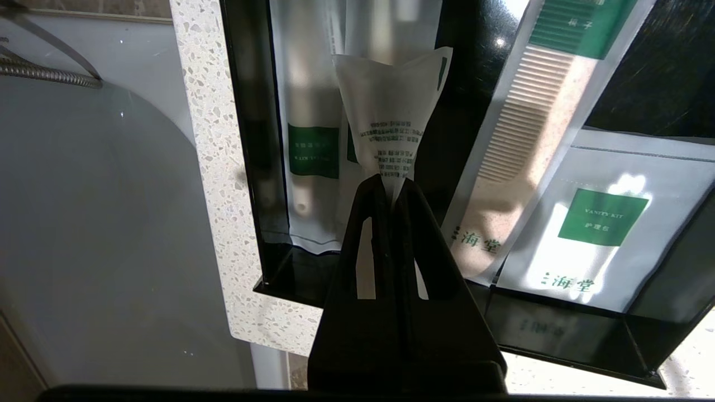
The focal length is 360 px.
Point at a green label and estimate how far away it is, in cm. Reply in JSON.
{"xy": [304, 139], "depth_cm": 18.3}
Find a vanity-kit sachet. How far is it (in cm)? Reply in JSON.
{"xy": [592, 223], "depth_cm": 17.0}
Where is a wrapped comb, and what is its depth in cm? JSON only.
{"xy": [519, 144], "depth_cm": 16.2}
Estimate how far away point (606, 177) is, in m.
0.16
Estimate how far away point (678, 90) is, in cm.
13.8
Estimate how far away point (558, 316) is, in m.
0.20
